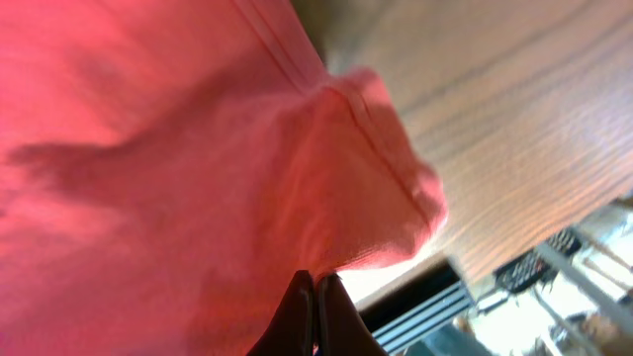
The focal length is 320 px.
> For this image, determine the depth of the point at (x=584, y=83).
That's 212 millimeters.
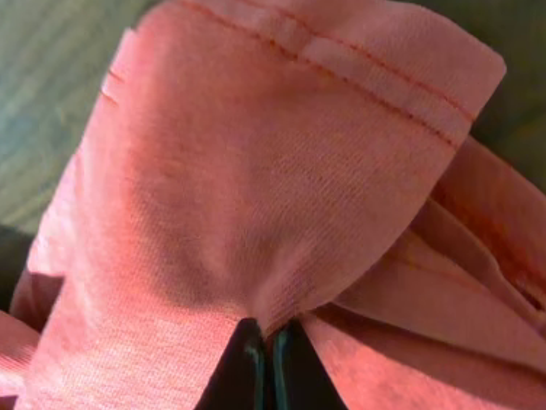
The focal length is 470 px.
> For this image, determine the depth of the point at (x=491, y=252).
That's 101 millimeters.
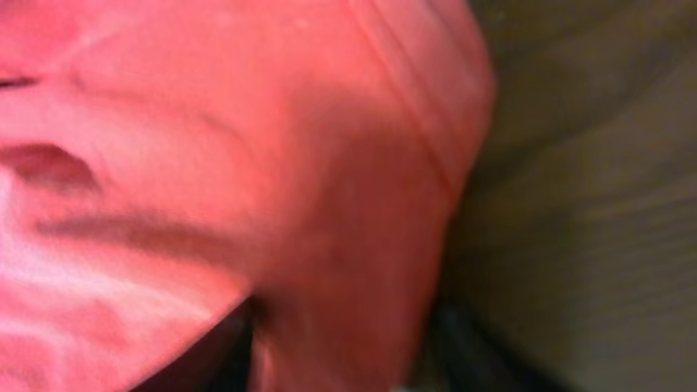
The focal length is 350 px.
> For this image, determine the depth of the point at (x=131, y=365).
That's 114 millimeters.
